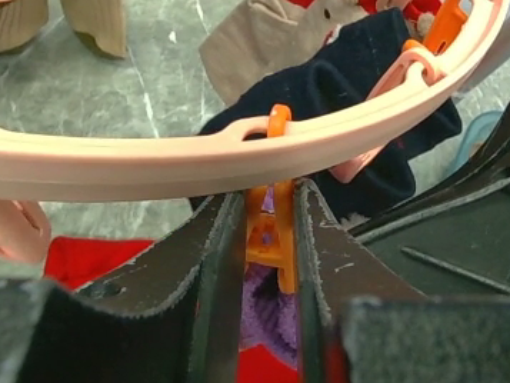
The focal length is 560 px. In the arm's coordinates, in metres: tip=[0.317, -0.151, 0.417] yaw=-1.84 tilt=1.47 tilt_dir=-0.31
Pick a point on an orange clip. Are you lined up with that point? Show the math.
Orange clip: at (270, 233)
Spot straight below the gripper: (273, 190)
Error right in the image ~ 0.003 m
Error up in the image ~ -0.008 m
Image right, in the arm's axes = (cos(yaw), sin(yaw)) = (cos(-1.84), sin(-1.84)) = (-0.266, -0.964)
Image up, in the arm's axes = (-sin(yaw), cos(yaw)) = (0.964, -0.266)
Move = error right * image right + error up * image up = 0.003 * (-0.266, -0.964) + (-0.008) * (0.964, -0.266) = (-0.009, -0.001) m
New position = tip + move = (0.317, -0.151) + (-0.009, -0.001) = (0.308, -0.152) m
Distance to move = sqrt((-0.009)**2 + (-0.001)**2) = 0.009 m
Lined up (within 0.02 m)? 0.009 < 0.02, so yes
